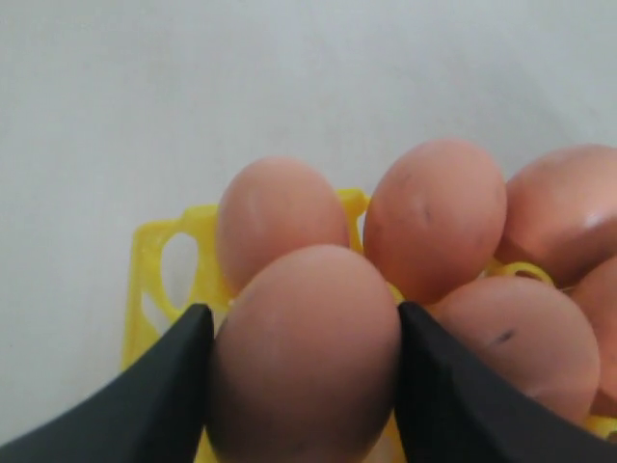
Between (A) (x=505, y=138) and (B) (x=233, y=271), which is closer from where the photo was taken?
(B) (x=233, y=271)

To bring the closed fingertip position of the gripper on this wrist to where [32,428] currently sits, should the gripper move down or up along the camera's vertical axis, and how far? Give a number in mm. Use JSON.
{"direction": "down", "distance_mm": 39}

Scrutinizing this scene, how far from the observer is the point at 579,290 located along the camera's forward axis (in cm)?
13.5

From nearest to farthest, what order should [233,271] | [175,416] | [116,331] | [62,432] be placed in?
[62,432] < [175,416] < [233,271] < [116,331]

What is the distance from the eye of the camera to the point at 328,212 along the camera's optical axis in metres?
0.135

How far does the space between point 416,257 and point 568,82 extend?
25.2 cm

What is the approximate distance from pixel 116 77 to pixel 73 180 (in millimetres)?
88

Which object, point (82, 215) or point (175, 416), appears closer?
point (175, 416)

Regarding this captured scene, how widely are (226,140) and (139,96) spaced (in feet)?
0.208

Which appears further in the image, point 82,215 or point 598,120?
point 598,120

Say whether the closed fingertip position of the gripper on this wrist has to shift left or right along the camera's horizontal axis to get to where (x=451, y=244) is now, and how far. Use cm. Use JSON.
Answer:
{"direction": "right", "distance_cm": 4.2}

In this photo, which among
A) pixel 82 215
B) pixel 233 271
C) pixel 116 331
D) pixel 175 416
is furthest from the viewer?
pixel 82 215

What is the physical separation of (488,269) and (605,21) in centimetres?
34.4

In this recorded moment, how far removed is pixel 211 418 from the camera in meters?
0.100

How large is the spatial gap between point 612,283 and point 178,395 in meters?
0.109

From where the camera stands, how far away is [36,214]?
215 mm

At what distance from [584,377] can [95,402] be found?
0.098 m

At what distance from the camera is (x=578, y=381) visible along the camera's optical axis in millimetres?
103

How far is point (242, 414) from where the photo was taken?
0.093 meters

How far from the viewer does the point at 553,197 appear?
149 millimetres

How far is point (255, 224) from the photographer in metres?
0.130

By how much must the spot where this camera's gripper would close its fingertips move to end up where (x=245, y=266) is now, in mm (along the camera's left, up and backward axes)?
(17, 17, -11)

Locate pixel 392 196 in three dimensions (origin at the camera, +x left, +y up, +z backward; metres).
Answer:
(-0.026, 0.005, -0.145)

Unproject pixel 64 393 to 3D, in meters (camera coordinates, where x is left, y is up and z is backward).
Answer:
(0.083, -0.062, -0.165)

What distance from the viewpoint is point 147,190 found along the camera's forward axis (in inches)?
9.01

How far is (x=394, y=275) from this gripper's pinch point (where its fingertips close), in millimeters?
40

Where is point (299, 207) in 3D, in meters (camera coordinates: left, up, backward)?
(0.002, 0.001, -0.132)
